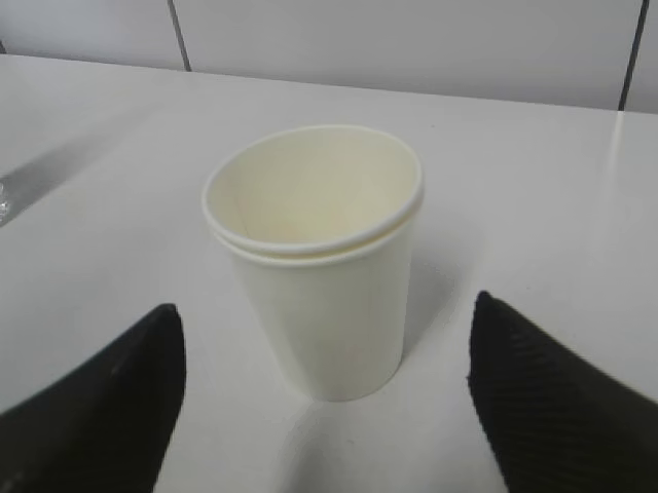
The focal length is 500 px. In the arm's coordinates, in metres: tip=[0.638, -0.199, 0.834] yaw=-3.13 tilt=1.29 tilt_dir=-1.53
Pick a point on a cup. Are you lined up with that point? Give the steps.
Cup: at (316, 258)
Where the gripper would land if lowered straight down: (345, 481)
Error right in the image ~ -0.003 m
Error up in the image ~ 0.027 m
Image right, in the arm's axes = (cos(yaw), sin(yaw)) = (cos(-3.13), sin(-3.13)) = (-1.000, -0.012)
Image up, in the arm's axes = (-sin(yaw), cos(yaw)) = (0.012, -1.000)
Move = error right * image right + error up * image up = -0.003 * (-1.000, -0.012) + 0.027 * (0.012, -1.000) = (0.003, -0.027) m
Target = tip + move = (0.638, -0.199) + (0.003, -0.027) = (0.641, -0.226) m
Length of the move = sqrt(0.003**2 + (-0.027)**2) = 0.027 m
Lined up (within 0.02 m)? 0.027 >= 0.02, so no
